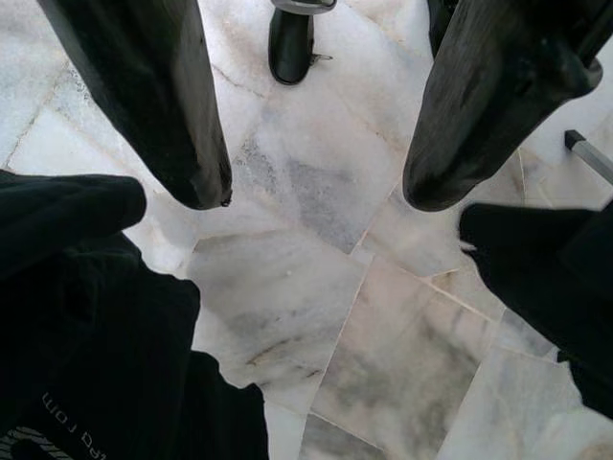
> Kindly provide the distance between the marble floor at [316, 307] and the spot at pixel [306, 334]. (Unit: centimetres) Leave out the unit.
5.6
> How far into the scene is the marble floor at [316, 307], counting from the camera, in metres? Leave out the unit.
0.702
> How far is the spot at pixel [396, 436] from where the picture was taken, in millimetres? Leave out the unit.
780
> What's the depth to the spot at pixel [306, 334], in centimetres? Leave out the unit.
70.7
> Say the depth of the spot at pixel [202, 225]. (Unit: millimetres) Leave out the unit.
642
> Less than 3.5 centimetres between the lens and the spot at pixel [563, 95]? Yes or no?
no
